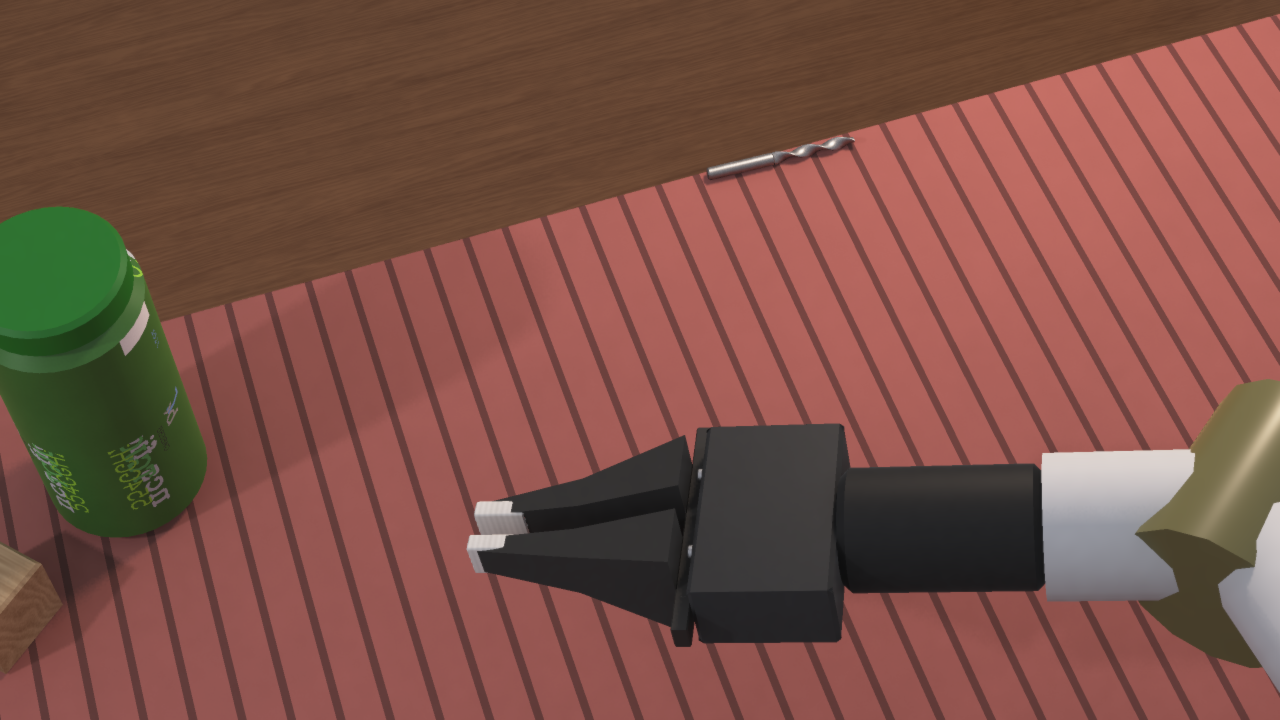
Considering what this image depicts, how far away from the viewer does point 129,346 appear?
81.6 cm

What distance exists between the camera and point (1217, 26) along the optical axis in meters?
2.10

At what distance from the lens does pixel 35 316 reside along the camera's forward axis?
31.17 inches

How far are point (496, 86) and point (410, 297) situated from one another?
3.744ft

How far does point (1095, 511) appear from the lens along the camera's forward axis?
0.71 meters

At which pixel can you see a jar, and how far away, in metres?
(93,376), 0.811 metres

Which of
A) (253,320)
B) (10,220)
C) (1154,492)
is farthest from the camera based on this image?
(253,320)

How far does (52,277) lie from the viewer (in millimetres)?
802

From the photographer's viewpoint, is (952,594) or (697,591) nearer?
(697,591)

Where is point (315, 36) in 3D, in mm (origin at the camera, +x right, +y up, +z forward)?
(-319, 318, 2136)

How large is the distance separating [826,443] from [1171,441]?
22.5cm

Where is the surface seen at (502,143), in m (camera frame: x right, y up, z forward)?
(-0.130, 0.204, 2.048)

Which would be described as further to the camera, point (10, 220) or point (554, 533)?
point (10, 220)

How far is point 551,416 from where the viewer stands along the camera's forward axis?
0.94m

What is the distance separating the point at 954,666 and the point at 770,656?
7.3cm

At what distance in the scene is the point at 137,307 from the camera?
0.82 meters

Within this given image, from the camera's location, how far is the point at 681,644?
0.73m

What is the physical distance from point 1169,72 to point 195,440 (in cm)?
48.9
